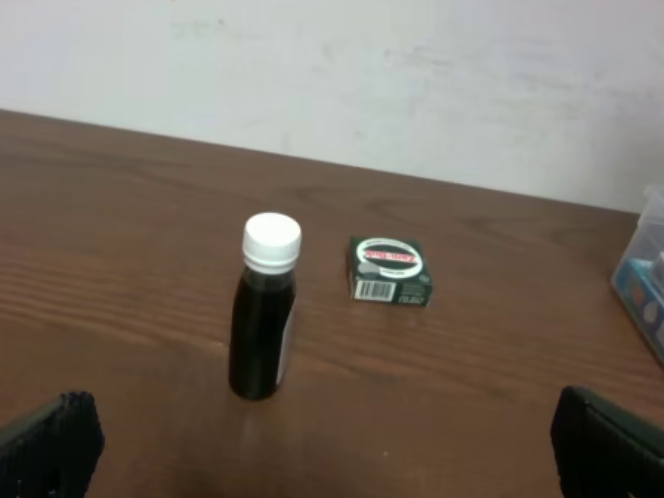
camera depth of the dark green Zam-Buk box:
38.1 centimeters.
the dark green Zam-Buk box width:
6.6 centimeters.
